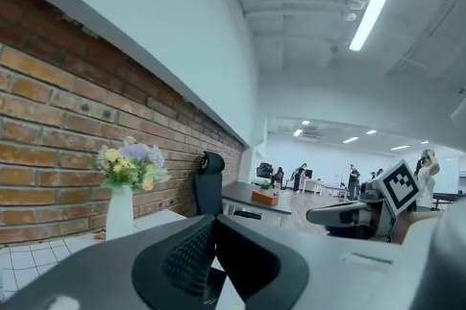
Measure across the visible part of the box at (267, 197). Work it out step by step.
Real size ~ 27.3 cm
Edge pixels: (251, 196), (278, 199)
Apparent size = sqrt((278 - 251)**2 + (199 - 196)**2) = 27 px
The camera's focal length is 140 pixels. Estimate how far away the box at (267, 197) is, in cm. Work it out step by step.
Distance = focal length * real size / apparent size = 140 * 27.3 / 27 = 141.6 cm
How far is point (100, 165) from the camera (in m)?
0.356
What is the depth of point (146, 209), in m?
0.670
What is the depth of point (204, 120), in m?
1.141
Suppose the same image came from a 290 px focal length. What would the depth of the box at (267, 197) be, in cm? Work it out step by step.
Distance = focal length * real size / apparent size = 290 * 27.3 / 27 = 293.2 cm
